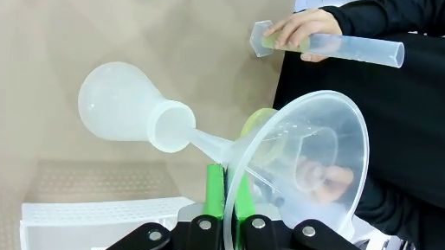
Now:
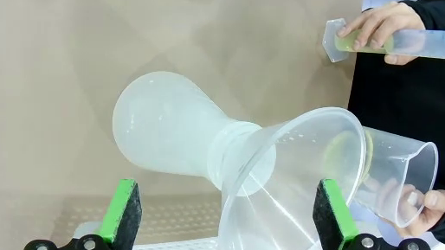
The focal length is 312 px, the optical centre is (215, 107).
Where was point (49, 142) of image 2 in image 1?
[28, 115]
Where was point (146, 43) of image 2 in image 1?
[106, 39]
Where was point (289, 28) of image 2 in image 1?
[224, 28]
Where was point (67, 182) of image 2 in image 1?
[40, 148]
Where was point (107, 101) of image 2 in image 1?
[74, 84]
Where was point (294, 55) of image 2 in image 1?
[227, 51]
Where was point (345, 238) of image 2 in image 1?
on the gripper
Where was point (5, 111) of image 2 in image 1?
out of view
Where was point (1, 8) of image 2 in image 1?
out of view
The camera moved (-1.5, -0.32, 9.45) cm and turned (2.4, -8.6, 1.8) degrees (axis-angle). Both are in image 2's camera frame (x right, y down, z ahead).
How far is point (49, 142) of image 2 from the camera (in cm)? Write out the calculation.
Match in image 1: (28, 115)
Lens distortion: too large to triangulate
Depth by eye ≈ 28.0 cm
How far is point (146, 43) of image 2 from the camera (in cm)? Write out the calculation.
Match in image 1: (106, 39)
Lens distortion: too large to triangulate
Depth by eye ≈ 31.9 cm
